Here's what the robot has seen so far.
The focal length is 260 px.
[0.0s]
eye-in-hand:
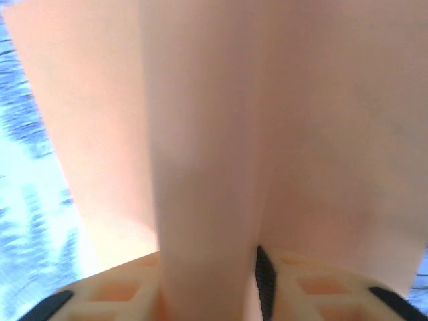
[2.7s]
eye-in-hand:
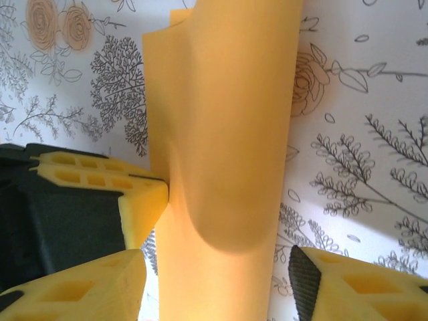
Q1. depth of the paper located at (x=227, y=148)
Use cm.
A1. 10.0 cm

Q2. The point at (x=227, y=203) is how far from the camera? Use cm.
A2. 10.6 cm

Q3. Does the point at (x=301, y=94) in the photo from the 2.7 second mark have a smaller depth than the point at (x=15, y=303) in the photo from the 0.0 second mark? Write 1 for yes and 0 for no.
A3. 1

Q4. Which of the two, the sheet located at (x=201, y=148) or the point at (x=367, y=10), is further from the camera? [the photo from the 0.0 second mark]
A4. the sheet located at (x=201, y=148)

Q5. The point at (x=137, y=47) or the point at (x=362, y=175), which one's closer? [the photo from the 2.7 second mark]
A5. the point at (x=362, y=175)

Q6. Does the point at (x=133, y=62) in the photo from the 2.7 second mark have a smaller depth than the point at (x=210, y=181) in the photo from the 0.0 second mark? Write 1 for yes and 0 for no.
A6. 0

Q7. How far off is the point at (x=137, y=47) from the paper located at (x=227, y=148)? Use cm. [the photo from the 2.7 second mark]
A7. 8.9 cm

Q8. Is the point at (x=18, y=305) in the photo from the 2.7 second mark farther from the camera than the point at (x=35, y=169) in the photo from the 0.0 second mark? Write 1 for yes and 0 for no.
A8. 0

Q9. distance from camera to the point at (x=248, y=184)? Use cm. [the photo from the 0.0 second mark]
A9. 9.0 cm

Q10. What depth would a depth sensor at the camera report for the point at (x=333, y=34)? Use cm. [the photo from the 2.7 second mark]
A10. 9.7 cm

